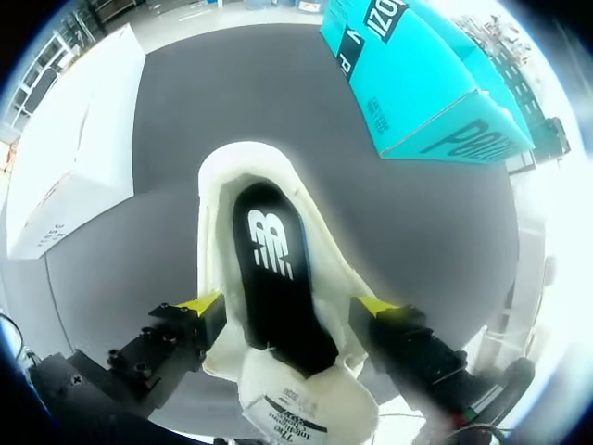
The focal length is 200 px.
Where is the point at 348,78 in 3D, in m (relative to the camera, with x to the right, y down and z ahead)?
(0.082, -0.206, 0.209)

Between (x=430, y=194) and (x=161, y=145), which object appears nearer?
(x=161, y=145)

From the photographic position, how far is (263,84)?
0.662 ft

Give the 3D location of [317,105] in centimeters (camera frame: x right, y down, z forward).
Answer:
(3.3, -14.8, 20.8)

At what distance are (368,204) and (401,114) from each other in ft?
0.352

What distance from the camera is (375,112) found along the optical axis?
18.6cm

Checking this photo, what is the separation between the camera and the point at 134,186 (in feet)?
0.576

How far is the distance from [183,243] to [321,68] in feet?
0.961

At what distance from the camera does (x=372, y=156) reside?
213mm

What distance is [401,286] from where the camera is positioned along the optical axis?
0.209 metres

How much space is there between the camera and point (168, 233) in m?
0.179

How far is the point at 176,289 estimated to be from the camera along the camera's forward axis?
17.7 centimetres

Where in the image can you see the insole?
(278, 269)

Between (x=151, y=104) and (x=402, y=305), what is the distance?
1.428ft

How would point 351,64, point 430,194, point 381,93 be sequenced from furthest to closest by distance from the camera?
point 430,194, point 351,64, point 381,93

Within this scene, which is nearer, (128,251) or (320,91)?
(128,251)

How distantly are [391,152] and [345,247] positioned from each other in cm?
12.4

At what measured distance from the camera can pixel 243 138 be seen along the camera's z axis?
7.68 inches
